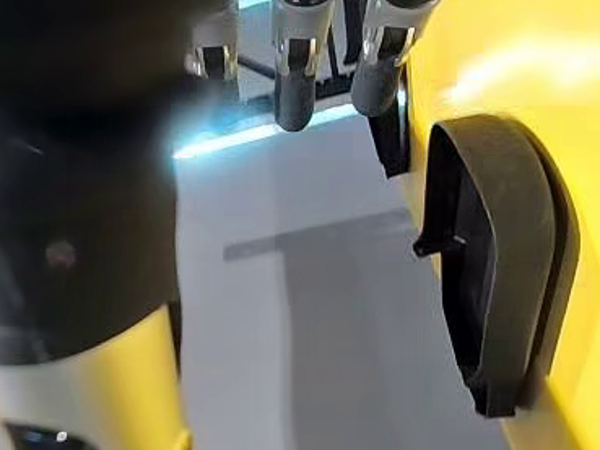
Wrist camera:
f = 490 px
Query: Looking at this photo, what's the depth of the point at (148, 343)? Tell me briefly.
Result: Measured from the camera, the point at (148, 343) is 7.0 centimeters away.
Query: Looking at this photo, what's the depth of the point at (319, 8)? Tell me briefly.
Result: Measured from the camera, the point at (319, 8) is 15.4 centimeters away.
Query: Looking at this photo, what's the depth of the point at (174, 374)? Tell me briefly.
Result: Measured from the camera, the point at (174, 374) is 8.4 centimeters away.
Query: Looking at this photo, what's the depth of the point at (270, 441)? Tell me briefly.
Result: Measured from the camera, the point at (270, 441) is 80.4 centimeters away.
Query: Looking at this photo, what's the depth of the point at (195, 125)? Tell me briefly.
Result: Measured from the camera, the point at (195, 125) is 6.7 centimeters away.
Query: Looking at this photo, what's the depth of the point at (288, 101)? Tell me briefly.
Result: Measured from the camera, the point at (288, 101) is 22.1 centimeters away.
